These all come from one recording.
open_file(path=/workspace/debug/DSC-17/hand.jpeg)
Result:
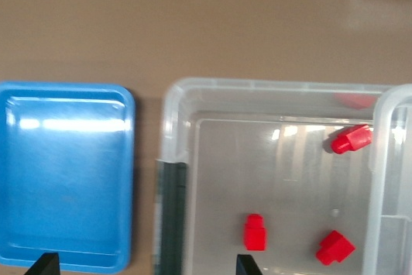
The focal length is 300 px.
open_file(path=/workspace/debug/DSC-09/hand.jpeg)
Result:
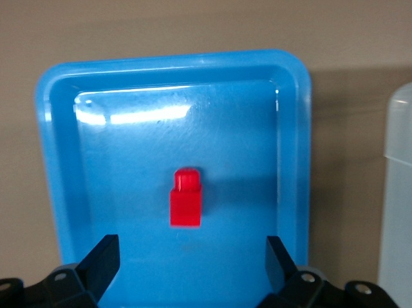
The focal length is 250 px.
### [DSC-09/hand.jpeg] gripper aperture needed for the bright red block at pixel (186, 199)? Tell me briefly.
1.3in or so.

